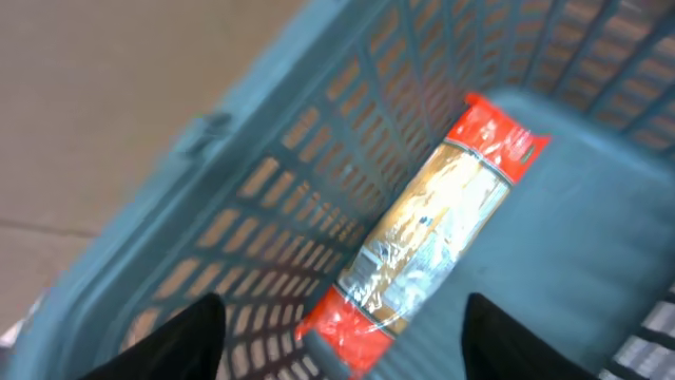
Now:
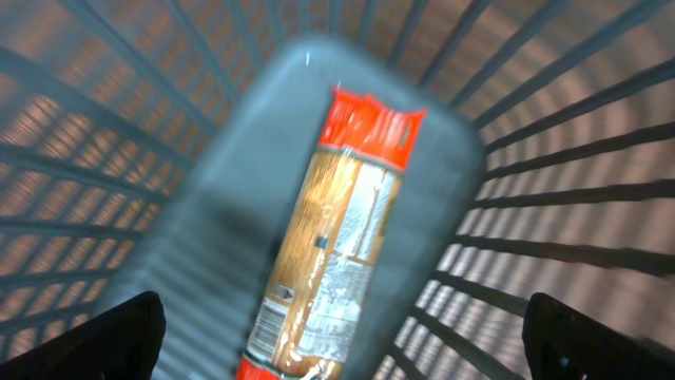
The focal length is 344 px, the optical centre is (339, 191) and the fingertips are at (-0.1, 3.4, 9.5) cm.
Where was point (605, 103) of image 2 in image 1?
out of view
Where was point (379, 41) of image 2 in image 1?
[580, 90]
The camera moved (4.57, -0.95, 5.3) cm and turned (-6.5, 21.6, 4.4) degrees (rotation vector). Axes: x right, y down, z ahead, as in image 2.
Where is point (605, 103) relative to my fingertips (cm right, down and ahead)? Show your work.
In image 1: out of view, so can't triangulate
Estimated depth ≈ 19.2 cm
Right of the camera ≈ 15.1 cm
Down from the camera ≈ -5.0 cm
From the fingertips = (right, down, depth) - fingertips = (15.1, -5.0, 19.2) - (-0.1, 3.4, 9.5) = (15.2, -8.4, 9.7) cm
Between the fingers? no
